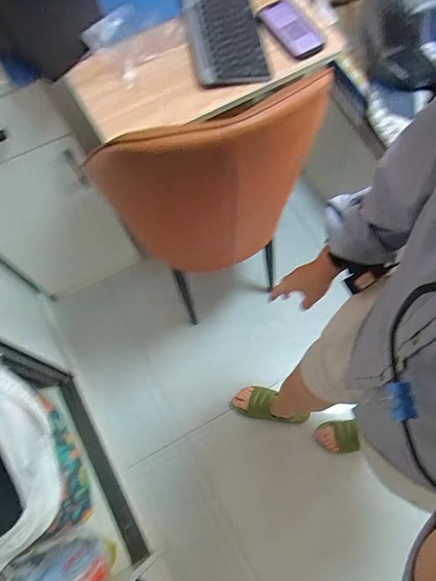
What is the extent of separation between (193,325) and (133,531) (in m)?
0.753

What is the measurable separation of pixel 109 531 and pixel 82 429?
32.8 centimetres

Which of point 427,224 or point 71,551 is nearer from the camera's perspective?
point 427,224

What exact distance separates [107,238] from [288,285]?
93.4 cm

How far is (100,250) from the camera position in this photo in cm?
145.3

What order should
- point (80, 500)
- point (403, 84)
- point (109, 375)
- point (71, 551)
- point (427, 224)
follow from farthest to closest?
point (109, 375) → point (403, 84) → point (80, 500) → point (71, 551) → point (427, 224)

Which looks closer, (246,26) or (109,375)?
(246,26)

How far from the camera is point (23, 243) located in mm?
1275

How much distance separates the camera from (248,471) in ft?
3.898

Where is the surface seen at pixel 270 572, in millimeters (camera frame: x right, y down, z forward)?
(173, 941, 1040)

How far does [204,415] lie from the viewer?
4.189 ft

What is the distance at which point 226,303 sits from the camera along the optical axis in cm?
148.0

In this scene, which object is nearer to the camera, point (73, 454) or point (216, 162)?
point (216, 162)

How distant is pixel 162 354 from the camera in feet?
4.595

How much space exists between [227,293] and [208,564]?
0.973 m

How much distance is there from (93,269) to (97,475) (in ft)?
2.521

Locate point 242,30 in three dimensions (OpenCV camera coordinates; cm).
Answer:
(6.0, -51.2, 86.6)

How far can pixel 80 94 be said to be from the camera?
2.785 ft

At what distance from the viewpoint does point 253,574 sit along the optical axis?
104.3 cm

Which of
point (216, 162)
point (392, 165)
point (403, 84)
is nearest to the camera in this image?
point (392, 165)

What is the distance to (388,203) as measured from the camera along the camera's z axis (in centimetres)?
41.4

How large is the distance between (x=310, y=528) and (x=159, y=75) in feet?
4.356

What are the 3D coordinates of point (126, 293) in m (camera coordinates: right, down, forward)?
(-0.384, 0.045, 1.650)
